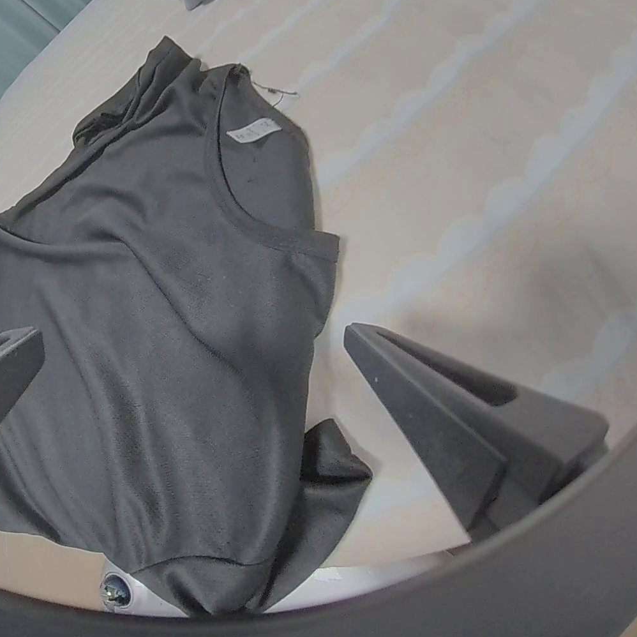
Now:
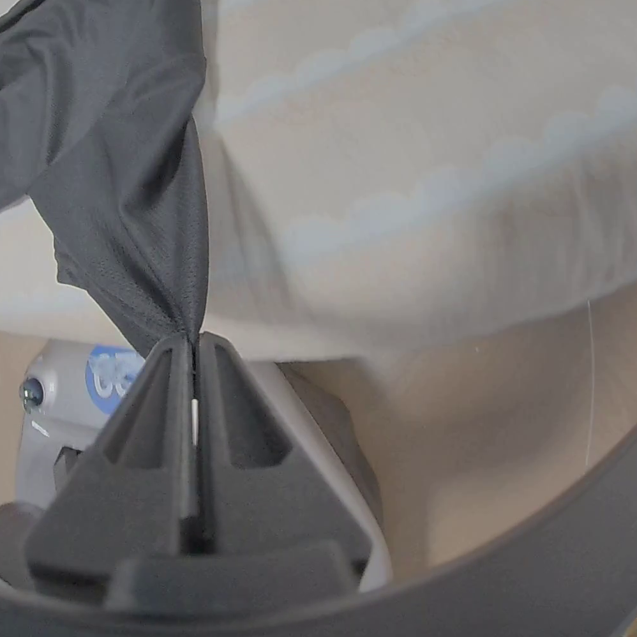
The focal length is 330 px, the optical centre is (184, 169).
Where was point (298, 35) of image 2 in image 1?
[424, 206]
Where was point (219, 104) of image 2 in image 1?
[357, 301]
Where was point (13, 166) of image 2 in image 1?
[92, 378]
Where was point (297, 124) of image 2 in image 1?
[458, 313]
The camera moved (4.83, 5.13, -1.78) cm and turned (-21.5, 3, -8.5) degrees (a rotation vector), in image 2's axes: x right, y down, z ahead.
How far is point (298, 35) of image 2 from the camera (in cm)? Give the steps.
In image 1: (424, 206)
Lens distortion: too large to triangulate
Depth by eye ≈ 16.2 cm
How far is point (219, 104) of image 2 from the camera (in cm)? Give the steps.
In image 1: (357, 301)
Lens distortion: too large to triangulate
Depth by eye ≈ 17.3 cm
